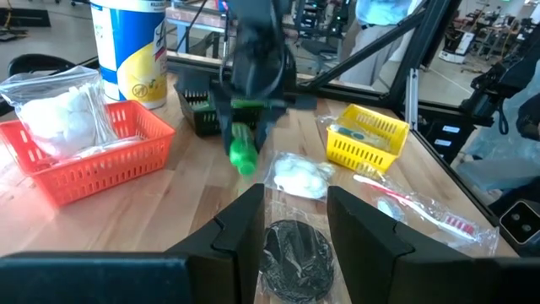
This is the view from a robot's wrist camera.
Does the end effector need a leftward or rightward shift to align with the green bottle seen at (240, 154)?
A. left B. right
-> A
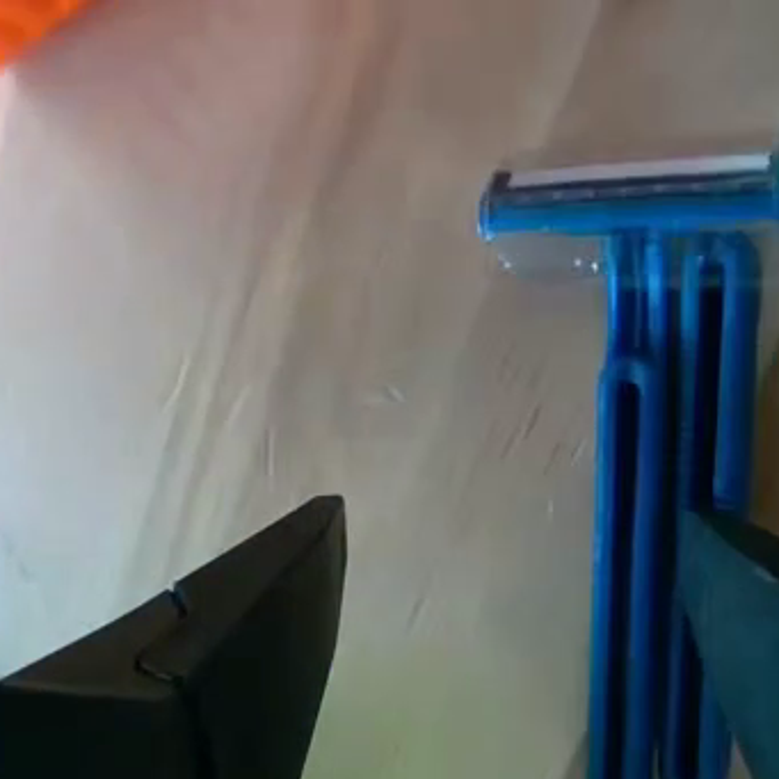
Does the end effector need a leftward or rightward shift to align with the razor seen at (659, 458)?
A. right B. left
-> A
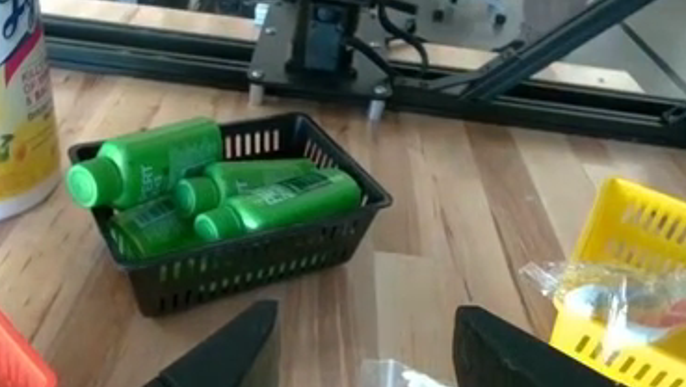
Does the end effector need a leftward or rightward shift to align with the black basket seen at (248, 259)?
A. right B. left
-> B
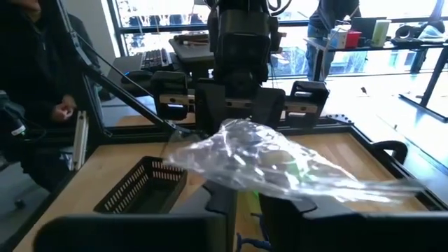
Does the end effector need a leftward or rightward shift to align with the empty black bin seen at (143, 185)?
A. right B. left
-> B
